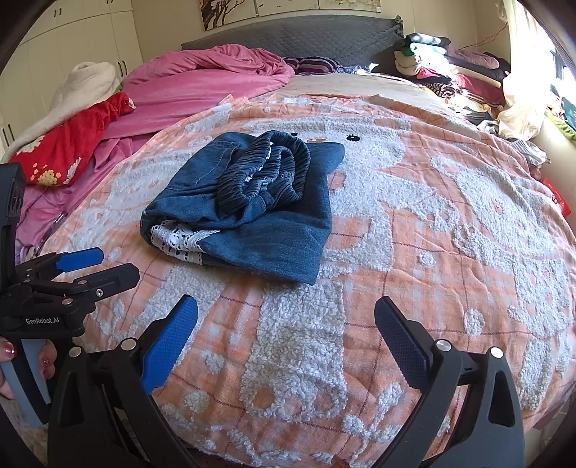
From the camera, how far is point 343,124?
1.202 feet

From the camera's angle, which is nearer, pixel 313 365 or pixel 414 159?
pixel 313 365

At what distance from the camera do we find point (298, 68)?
4.470 ft

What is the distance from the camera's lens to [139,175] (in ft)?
1.22

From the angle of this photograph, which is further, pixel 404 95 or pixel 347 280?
pixel 404 95

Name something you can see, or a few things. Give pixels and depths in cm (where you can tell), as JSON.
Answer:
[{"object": "pink quilt", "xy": [216, 79], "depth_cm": 64.1}, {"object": "red flowered cloth", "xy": [72, 151]}]

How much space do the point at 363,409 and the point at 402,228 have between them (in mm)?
159

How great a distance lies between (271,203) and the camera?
0.650ft

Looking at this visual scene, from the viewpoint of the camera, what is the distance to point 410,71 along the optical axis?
109.5 cm

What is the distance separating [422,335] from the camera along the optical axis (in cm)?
7.0

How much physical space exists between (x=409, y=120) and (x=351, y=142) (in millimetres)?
182

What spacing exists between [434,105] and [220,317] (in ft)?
3.10

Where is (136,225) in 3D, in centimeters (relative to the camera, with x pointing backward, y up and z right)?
(-25.6, 1.7, -20.6)

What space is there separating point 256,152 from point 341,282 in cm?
14.6

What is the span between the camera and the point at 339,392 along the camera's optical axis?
112 mm

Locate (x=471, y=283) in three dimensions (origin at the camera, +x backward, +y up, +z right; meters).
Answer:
(-0.138, -0.040, 0.161)

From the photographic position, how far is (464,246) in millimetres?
165

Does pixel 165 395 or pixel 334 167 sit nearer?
pixel 165 395
